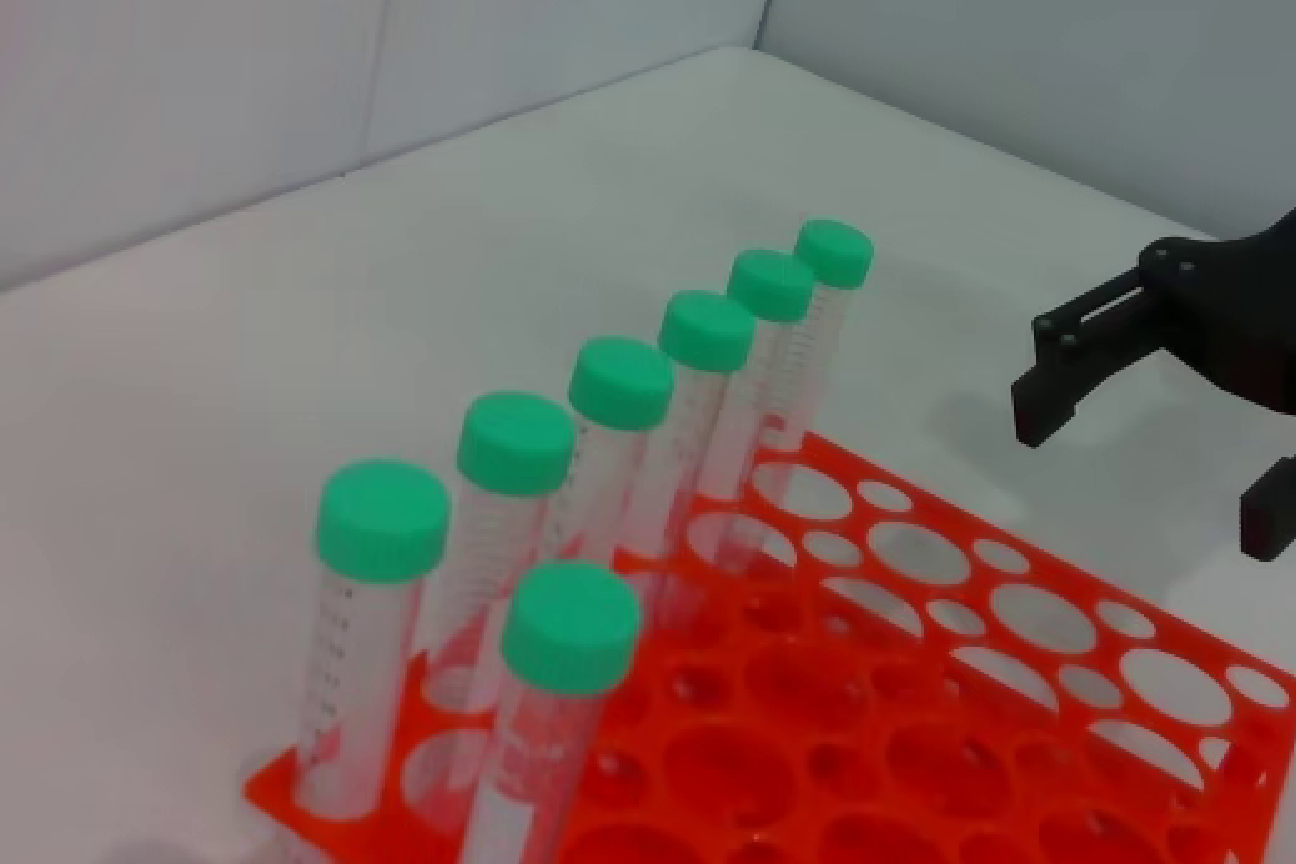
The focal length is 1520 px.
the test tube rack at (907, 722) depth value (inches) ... 13
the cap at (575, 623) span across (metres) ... 0.02
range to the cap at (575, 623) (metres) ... 0.23
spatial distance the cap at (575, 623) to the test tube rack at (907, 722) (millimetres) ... 128
